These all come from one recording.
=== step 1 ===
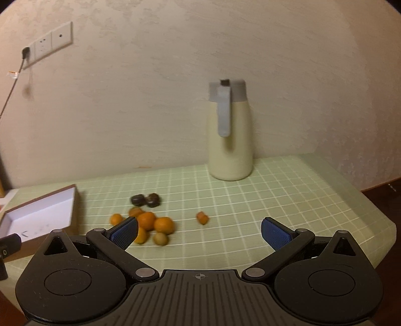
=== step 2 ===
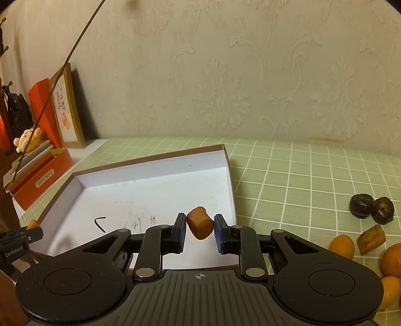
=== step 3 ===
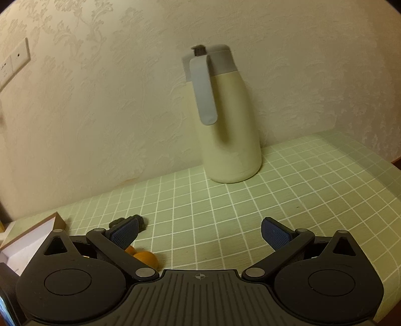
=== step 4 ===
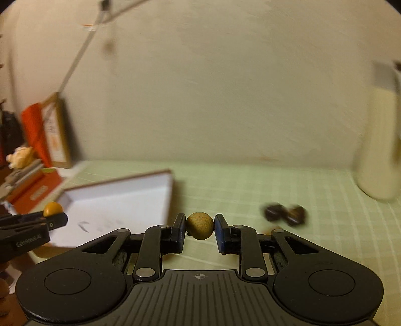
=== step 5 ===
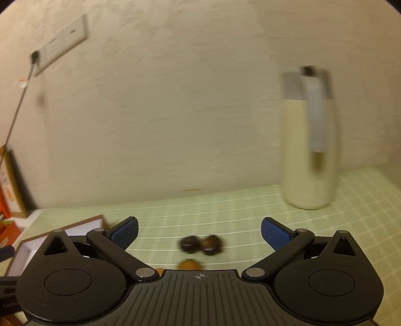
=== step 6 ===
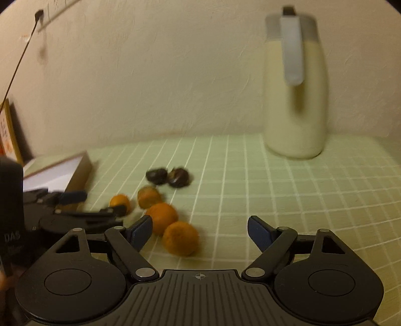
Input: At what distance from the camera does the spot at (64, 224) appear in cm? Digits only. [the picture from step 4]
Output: 20.5
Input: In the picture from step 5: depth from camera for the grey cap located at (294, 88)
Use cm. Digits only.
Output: 26.2
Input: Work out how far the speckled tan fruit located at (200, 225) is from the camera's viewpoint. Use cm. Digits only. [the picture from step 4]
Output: 11.8
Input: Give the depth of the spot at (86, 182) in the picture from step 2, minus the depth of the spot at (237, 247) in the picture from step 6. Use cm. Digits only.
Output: 15.4
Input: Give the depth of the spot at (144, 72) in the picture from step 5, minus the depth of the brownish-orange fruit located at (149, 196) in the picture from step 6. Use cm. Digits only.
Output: 11.0
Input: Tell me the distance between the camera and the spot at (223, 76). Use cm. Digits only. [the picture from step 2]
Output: 35.9
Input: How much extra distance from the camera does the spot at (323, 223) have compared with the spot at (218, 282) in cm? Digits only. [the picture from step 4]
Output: 20.3
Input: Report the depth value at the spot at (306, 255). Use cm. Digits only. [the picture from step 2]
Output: 6.1
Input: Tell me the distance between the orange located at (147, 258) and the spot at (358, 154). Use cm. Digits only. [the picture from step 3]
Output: 49.5
